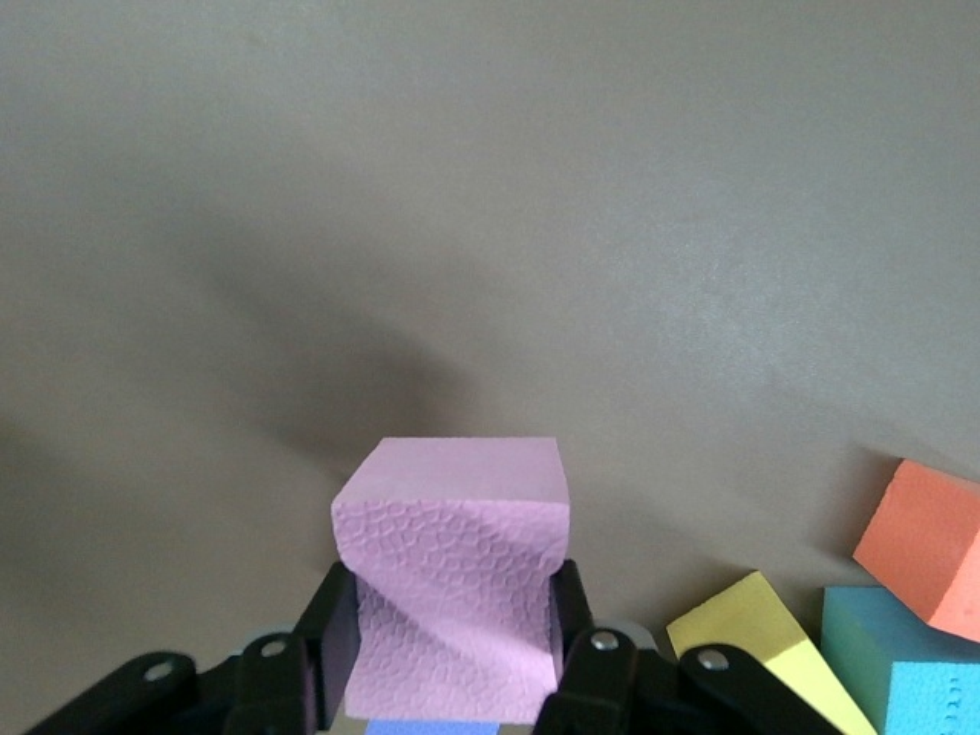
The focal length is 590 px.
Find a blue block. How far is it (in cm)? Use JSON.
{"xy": [910, 672], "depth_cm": 25.5}
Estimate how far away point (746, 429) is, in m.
0.300
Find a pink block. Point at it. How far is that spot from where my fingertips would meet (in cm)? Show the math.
Where the fingertips would meet: pixel (454, 585), depth ~ 16.4 cm
Pink block: pixel (450, 527), depth ~ 14.1 cm
Forward = object depth - fingertip depth = 14.1 - 16.4 = -2.3 cm
Right of the fingertips ~ 0.1 cm
Down from the fingertips ~ -2.2 cm
Straight-line distance = sqrt(forward**2 + right**2 + down**2) = sqrt((-2.3)**2 + 0.1**2 + (-2.2)**2) = 3.2 cm
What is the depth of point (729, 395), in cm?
29.7
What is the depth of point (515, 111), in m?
0.278
